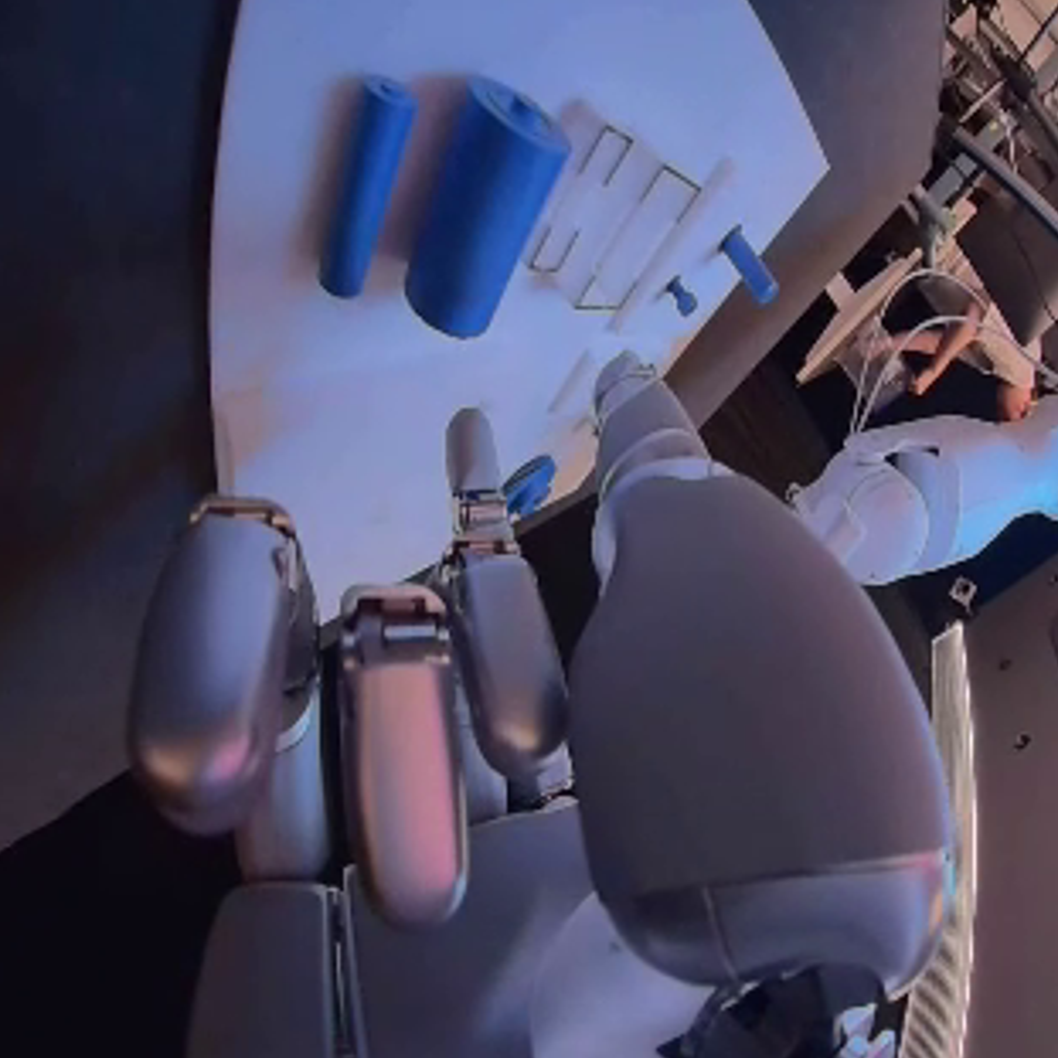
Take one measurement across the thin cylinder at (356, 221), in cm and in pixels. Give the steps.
True size ≈ 5.0 cm
Edge pixels: (338, 297), (392, 83)
Size in the image = sqrt((392 - 338)^2 + (297 - 83)^2) = 221 px
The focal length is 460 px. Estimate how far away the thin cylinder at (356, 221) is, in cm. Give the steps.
Depth = focal length * true size / size in the image = 460 * 5.0 / 221 = 10.4 cm
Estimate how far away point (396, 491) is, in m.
0.258
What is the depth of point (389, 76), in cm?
8.9
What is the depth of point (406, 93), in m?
0.087
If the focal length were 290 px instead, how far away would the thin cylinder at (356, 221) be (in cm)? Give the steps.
Depth = focal length * true size / size in the image = 290 * 5.0 / 221 = 6.6 cm
